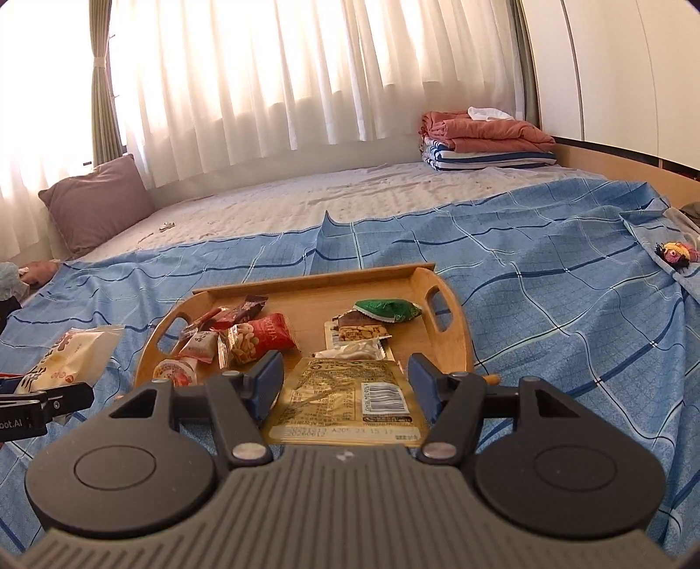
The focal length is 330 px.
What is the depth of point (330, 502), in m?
0.044
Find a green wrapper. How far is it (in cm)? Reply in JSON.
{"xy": [388, 310], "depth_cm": 35.6}
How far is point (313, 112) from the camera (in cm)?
145.5
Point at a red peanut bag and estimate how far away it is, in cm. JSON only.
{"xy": [258, 338], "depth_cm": 32.8}
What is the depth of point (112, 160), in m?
1.327
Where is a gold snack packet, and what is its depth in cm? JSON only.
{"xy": [345, 393], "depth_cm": 12.3}
